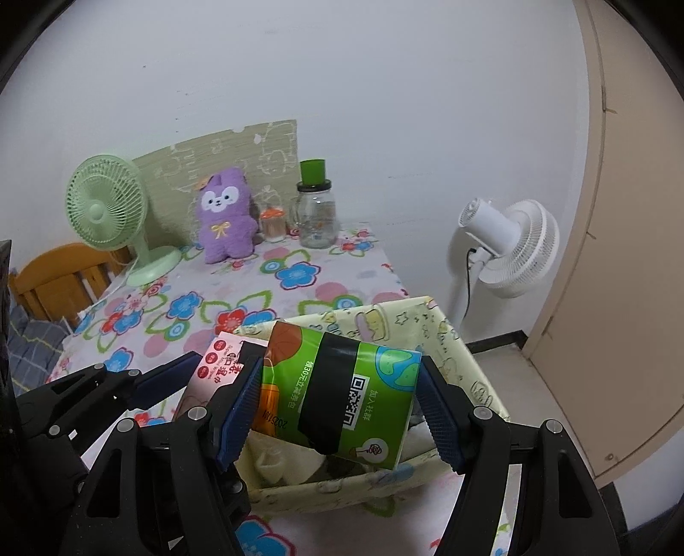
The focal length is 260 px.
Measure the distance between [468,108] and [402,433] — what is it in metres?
0.78

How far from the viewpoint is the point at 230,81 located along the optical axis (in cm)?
42.8

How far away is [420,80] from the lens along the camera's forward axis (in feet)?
1.56

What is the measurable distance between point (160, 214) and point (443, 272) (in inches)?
35.13

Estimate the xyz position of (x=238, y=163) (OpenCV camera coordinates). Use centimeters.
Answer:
(-24.9, -31.9, 55.9)

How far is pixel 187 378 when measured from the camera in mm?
135

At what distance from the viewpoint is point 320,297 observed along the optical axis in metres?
0.43

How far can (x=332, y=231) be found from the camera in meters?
0.56

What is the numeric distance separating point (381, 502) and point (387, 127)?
0.71 metres

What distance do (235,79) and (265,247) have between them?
433 millimetres

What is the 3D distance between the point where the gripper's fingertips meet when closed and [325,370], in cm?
2.2

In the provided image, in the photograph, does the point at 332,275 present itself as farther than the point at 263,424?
Yes

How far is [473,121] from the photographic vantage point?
544 mm

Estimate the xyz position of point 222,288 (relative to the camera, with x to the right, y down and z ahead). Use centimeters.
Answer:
(-22.0, -0.9, 46.2)

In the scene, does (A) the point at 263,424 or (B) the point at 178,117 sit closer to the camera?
(A) the point at 263,424

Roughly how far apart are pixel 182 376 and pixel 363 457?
0.11 metres

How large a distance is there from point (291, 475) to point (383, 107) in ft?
2.30

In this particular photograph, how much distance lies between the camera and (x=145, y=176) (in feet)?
1.68

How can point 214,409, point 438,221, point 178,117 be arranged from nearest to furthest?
point 214,409 < point 178,117 < point 438,221

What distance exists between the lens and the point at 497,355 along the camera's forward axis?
1.17 metres

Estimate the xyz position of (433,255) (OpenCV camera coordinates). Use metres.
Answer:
(0.296, -0.118, 0.792)

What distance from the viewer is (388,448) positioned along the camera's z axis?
87mm

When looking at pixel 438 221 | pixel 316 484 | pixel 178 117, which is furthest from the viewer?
pixel 438 221

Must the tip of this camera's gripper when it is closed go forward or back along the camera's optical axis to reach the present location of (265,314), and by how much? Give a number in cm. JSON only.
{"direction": "forward", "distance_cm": 26.9}

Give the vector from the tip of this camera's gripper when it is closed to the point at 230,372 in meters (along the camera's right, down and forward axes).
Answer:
(-0.065, 0.010, 0.010)

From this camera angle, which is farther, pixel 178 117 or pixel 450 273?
pixel 450 273

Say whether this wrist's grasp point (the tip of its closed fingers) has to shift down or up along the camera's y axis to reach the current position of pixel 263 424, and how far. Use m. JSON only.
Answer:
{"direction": "down", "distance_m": 0.020}
